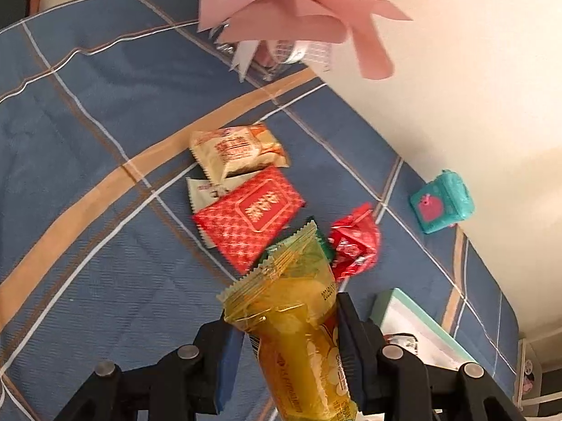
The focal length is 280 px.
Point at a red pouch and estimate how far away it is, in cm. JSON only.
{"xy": [243, 221], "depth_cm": 23.6}
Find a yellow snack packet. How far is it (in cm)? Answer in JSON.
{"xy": [284, 303], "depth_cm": 10.0}
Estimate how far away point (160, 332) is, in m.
0.191
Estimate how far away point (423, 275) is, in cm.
38.2
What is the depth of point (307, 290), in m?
0.105
